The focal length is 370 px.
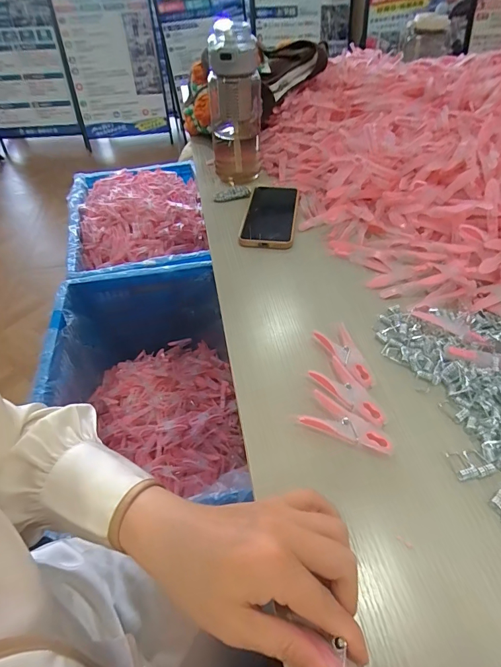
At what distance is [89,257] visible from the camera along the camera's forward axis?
3.742 ft

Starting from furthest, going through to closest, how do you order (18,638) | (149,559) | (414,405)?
(414,405), (149,559), (18,638)

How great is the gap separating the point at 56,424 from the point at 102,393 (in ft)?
2.32

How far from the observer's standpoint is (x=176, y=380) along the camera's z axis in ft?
3.18

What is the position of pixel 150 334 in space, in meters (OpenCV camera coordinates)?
(-0.305, 0.003, 1.131)

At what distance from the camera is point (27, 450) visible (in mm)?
290

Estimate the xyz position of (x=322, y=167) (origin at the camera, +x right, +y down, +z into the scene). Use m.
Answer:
(0.119, -0.273, 0.611)

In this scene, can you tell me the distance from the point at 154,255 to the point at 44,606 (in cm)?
96.4

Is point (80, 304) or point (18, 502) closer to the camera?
point (18, 502)

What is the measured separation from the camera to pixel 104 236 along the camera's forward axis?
3.702 ft

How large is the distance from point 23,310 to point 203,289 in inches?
32.84

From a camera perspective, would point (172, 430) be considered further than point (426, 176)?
Yes

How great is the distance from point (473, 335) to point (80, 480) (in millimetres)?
383

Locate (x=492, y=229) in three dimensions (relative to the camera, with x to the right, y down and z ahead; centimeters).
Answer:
(30.3, -13.1, 46.7)

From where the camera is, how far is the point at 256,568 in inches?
8.14

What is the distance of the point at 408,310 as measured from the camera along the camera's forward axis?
41.4 cm

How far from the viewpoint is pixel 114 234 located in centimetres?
110.8

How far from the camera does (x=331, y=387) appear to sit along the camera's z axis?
0.34 m

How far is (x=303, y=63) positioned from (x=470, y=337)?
0.63m

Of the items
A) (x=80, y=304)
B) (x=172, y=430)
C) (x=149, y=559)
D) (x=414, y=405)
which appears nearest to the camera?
(x=149, y=559)

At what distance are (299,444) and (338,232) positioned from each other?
0.32 m

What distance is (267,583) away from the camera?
0.672 feet

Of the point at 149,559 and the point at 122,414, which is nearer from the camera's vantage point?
the point at 149,559
